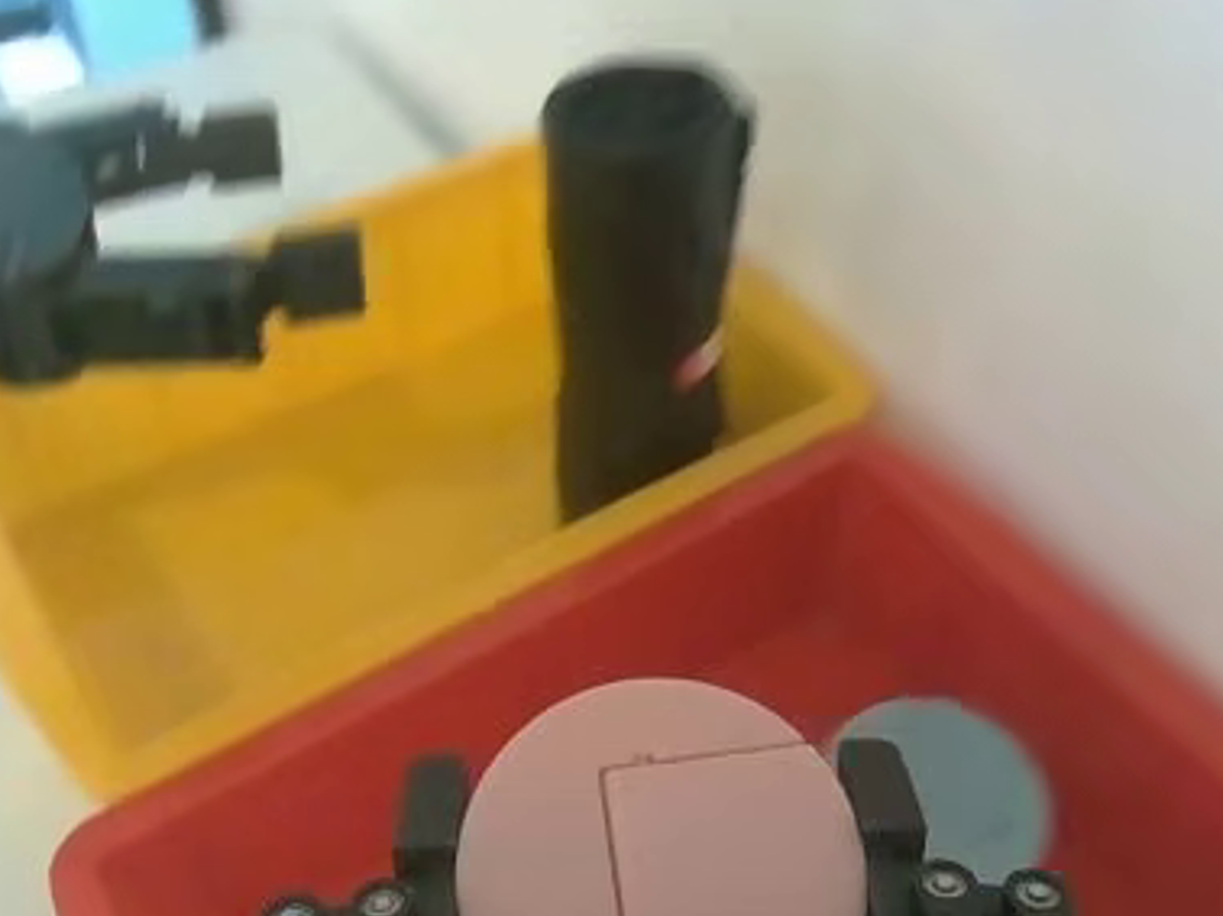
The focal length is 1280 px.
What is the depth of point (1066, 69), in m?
0.28
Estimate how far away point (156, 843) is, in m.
0.28
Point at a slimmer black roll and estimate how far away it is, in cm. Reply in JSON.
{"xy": [645, 137], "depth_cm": 28.8}
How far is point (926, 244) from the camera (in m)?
0.34
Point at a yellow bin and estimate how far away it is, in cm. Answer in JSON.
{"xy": [186, 551], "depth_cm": 41.4}
